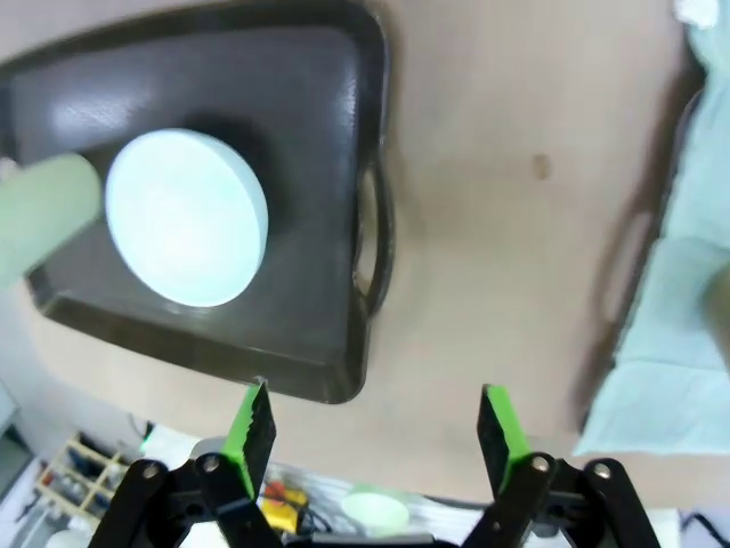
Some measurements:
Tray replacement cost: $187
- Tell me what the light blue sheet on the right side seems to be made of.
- It seems to be made of fabric.
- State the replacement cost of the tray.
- The tray's replacement cost is $187.
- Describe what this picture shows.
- A gripper with green-tipped black fingers is above a tan table holding a dark tray with a pale round item on it, with a light blue cloth off to the right.
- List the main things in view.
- Dark tray, pale round item, pale green cylinder, light blue cloth, gripper fingers, table
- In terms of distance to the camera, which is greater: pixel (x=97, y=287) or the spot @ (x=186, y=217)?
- pixel (x=97, y=287)
